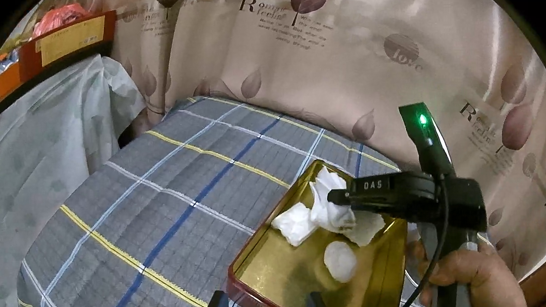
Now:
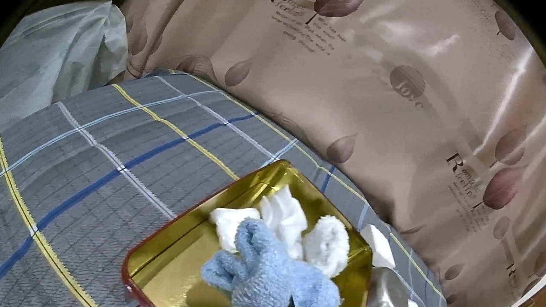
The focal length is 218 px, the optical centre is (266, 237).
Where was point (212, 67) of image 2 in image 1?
[226, 85]
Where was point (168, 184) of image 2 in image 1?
[234, 205]
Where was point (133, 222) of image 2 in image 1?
[219, 241]
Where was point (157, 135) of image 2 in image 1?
[209, 167]
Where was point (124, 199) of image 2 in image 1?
[205, 226]
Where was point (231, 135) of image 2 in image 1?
[267, 146]
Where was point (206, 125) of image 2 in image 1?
[245, 144]
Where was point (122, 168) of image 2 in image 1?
[194, 202]
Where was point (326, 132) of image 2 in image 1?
[347, 115]
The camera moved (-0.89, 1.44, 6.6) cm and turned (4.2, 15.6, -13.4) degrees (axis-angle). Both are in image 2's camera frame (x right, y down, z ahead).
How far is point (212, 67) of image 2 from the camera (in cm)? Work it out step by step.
Same point in image 1: (226, 85)
Lens distortion: too large to triangulate
Depth by eye ≈ 37.8 cm
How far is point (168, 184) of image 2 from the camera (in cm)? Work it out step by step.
Same point in image 1: (234, 205)
Lens distortion: too large to triangulate
Depth by eye ≈ 20.0 cm
